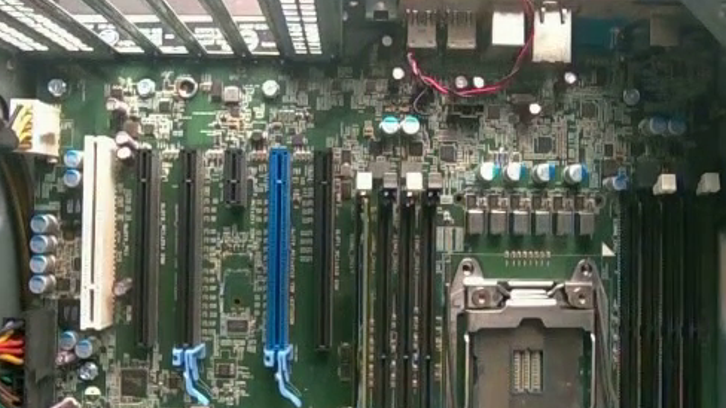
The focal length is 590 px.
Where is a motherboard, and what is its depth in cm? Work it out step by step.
Pixel: (281, 250)
Opposite edges: (34, 289), (699, 277)
Span in the image = sqrt((699 - 34)**2 + (289 - 277)**2) = 665 px
Real span ~ 30.9 cm
Distance = focal length * real span / span in the image = 590 * 30.9 / 665 = 27.4 cm
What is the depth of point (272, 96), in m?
0.275
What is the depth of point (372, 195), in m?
0.273
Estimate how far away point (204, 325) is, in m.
0.274
